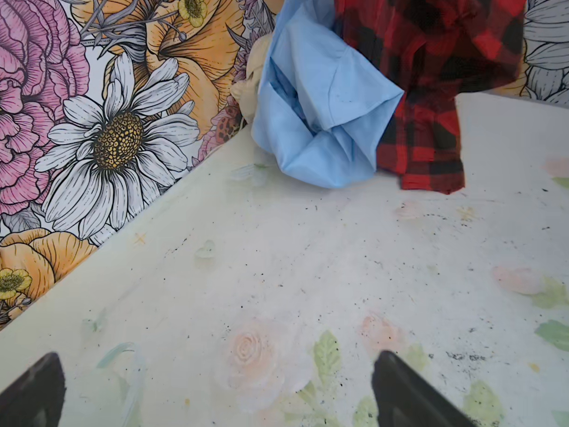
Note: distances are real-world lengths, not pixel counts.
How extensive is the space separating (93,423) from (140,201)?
0.346m

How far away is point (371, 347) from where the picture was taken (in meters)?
0.380

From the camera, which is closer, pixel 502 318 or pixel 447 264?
pixel 502 318

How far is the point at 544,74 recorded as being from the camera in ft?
2.048

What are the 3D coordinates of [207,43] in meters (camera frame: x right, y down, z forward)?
(-0.144, -0.294, 0.550)

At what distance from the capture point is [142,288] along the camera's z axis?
1.511 ft

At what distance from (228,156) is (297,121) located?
0.188 meters

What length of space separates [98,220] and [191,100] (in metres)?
0.274

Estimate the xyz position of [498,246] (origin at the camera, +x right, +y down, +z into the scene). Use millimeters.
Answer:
(246, 34, 440)

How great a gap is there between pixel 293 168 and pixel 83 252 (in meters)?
0.411

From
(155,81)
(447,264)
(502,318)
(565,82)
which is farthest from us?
(565,82)

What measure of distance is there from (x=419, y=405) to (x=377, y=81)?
433 millimetres

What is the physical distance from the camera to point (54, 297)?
47.2cm

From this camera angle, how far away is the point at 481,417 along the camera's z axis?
33.8 centimetres

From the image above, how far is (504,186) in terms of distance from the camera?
0.492 meters

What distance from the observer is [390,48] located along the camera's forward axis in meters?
0.482

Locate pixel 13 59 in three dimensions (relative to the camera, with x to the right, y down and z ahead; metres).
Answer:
(-0.356, -0.190, 0.343)

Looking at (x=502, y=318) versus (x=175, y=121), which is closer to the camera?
(x=502, y=318)

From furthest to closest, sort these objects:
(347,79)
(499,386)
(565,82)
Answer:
(565,82) → (347,79) → (499,386)

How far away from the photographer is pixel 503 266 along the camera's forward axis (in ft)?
1.386

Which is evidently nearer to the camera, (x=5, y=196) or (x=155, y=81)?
(x=5, y=196)

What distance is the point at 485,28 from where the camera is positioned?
407 millimetres

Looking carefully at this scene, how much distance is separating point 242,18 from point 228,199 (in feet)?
1.082
